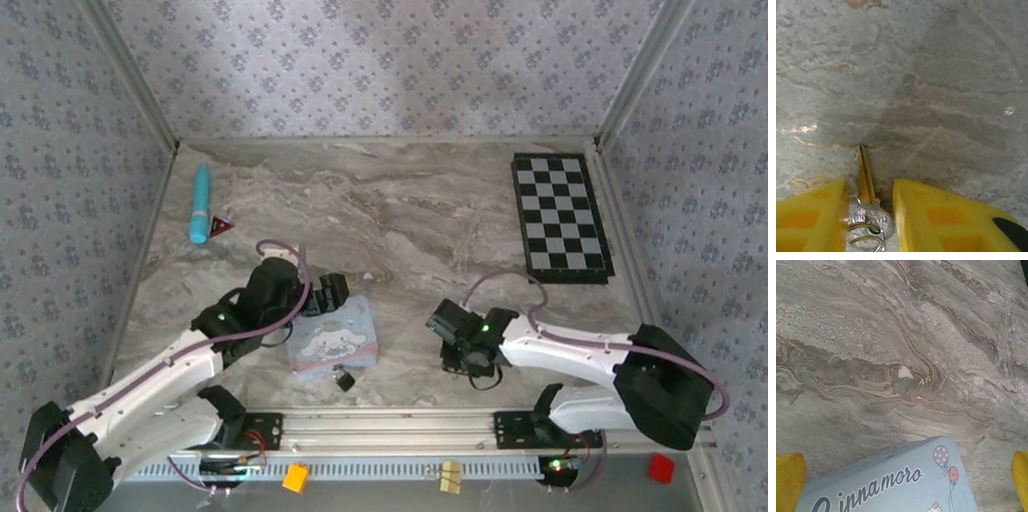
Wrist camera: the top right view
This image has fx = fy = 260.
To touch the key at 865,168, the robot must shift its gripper 0.1 inches left, 0.4 inches up and 0.1 inches forward.
